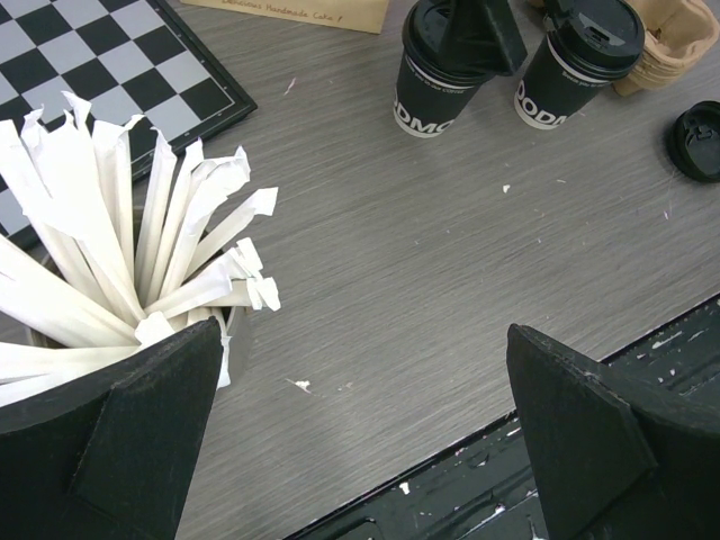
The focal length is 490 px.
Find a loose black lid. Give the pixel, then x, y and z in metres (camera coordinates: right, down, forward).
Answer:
(709,140), at (0.395, -0.147, 0.535)

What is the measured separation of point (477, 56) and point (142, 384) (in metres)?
0.334

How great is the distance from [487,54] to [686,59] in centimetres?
28.2

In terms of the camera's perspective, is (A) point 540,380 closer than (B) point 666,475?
No

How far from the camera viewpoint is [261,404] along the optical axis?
396mm

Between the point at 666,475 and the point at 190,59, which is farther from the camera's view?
the point at 190,59

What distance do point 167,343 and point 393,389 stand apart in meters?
0.316

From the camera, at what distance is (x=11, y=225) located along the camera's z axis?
0.387m

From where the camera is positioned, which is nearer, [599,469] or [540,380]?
[599,469]

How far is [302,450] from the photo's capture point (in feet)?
1.281

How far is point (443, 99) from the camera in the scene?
42.1cm

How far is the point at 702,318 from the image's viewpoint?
48.4cm

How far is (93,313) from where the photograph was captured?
0.244 meters

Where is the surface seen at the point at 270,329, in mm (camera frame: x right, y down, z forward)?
(-76, 50, 415)

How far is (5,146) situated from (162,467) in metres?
0.159

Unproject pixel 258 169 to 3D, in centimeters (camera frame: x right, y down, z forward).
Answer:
(-9.5, -9.4, 45.7)

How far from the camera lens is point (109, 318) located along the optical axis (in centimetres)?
24.7

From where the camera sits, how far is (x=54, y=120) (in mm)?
418
